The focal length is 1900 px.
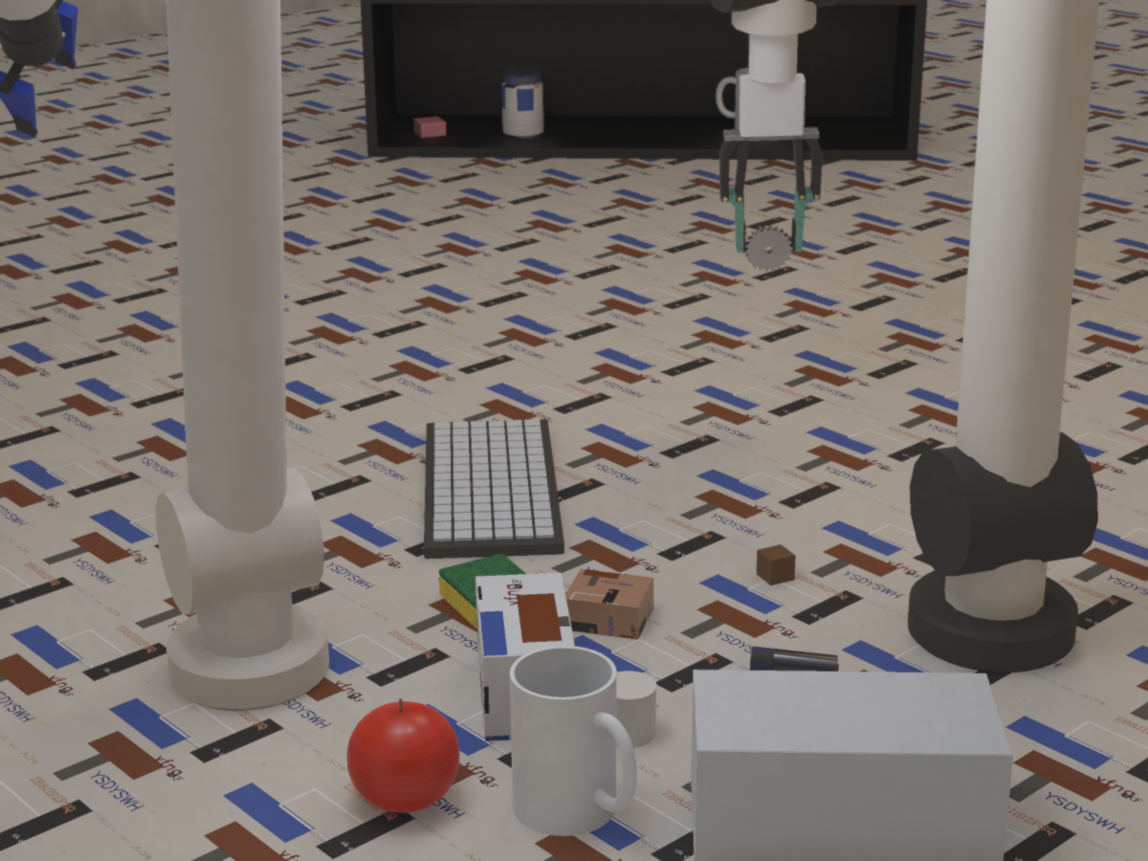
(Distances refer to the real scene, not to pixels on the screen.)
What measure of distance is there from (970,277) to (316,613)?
2.062 feet

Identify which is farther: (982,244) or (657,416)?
(657,416)

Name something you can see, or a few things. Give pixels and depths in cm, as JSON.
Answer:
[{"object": "mug", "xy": [567, 741], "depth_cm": 132.5}, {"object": "box", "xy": [609, 603], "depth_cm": 161.2}]

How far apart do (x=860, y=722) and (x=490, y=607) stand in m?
0.336

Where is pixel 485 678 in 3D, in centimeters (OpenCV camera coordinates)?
(-6.7, 18.9, 144.9)

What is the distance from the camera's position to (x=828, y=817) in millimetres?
1304

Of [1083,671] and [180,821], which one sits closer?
[180,821]

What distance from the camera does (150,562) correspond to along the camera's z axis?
1.760m

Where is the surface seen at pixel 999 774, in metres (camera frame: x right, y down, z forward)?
(0.287, 0.232, 1.286)

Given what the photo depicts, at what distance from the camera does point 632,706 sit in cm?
144.8

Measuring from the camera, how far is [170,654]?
5.032 feet

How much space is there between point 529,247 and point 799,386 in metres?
0.623

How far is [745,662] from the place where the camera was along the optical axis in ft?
5.190

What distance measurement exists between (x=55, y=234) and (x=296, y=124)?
0.703m

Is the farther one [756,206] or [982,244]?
[756,206]

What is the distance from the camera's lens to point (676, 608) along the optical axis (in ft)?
5.478

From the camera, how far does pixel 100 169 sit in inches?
120.32

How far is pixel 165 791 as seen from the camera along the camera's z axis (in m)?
1.410
